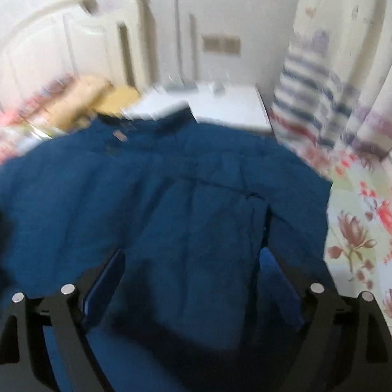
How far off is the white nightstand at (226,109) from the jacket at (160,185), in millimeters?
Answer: 580 mm.
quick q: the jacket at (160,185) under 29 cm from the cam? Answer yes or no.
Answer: Yes.
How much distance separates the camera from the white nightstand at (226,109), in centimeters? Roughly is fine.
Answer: 65 cm.
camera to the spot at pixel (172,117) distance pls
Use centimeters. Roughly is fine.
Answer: 27 cm.
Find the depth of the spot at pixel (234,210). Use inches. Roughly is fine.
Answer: 6 in.
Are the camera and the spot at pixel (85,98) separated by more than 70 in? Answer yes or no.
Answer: No.
